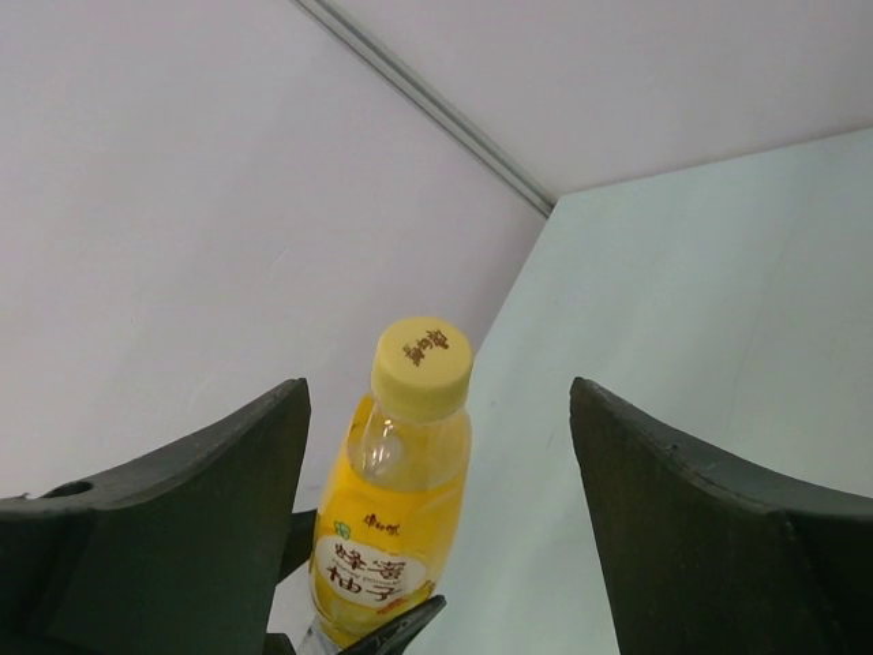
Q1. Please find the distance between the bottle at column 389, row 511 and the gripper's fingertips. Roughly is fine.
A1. 7 cm

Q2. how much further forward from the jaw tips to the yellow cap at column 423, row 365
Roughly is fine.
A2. 1 cm

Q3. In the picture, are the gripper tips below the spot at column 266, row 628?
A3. no

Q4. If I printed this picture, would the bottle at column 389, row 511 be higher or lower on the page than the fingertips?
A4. lower

